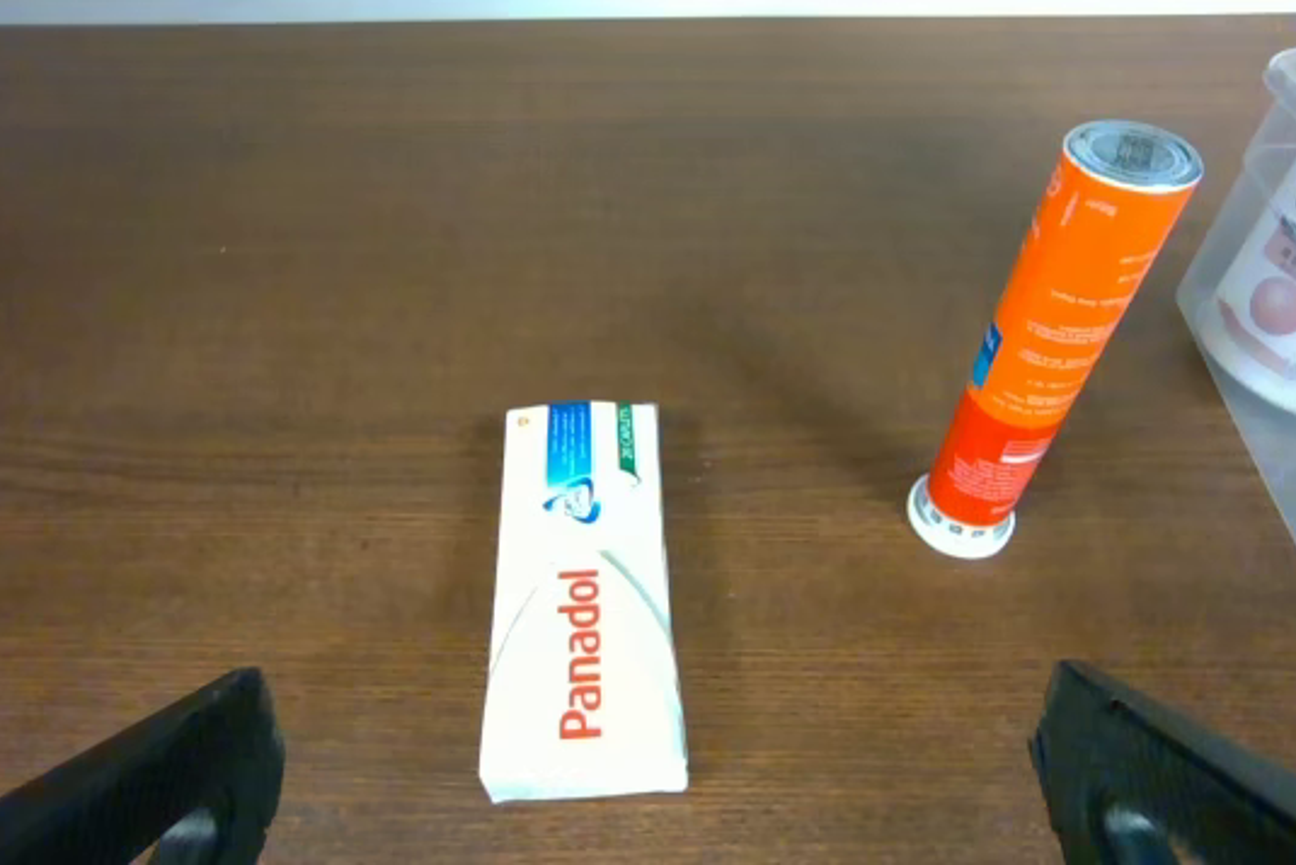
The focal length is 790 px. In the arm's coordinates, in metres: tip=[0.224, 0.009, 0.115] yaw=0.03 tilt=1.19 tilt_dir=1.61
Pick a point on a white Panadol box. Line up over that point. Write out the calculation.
White Panadol box: pixel (585, 715)
Spot straight below the gripper: below the picture
Gap right in the picture ≈ -0.021 m
Gap up in the picture ≈ 0.041 m
Picture right, in the arm's axes = (cos(yaw), sin(yaw)) = (cos(0.03), sin(0.03)) = (1.000, 0.030)
Picture up, in the arm's axes = (-sin(yaw), cos(yaw)) = (-0.030, 1.000)
Move = gap right × picture right + gap up × picture up = -0.021 × (1.000, 0.030) + 0.041 × (-0.030, 1.000) = (-0.022, 0.040) m
New position = tip + move = (0.224, 0.009) + (-0.022, 0.040) = (0.202, 0.049) m
Length of the move = √((-0.022)² + 0.040²) = 0.046 m
Lined up before the move (within 0.02 m)? 0.046 ≥ 0.02, so no
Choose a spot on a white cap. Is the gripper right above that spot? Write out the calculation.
White cap: pixel (967, 541)
Spot straight below the gripper: below the picture
Gap right in the picture ≈ 0.098 m
Gap up in the picture ≈ 0.108 m
Picture right, in the arm's axes = (cos(yaw), sin(yaw)) = (cos(0.03), sin(0.03)) = (1.000, 0.030)
Picture up, in the arm's axes = (-sin(yaw), cos(yaw)) = (-0.030, 1.000)
Move = gap right × picture right + gap up × picture up = 0.098 × (1.000, 0.030) + 0.108 × (-0.030, 1.000) = (0.095, 0.111) m
New position = tip + move = (0.224, 0.009) + (0.095, 0.111) = (0.319, 0.120) m
Length of the move = √(0.095² + 0.111²) = 0.146 m
Lined up (within 0.02 m)? 0.146 ≥ 0.02, so no
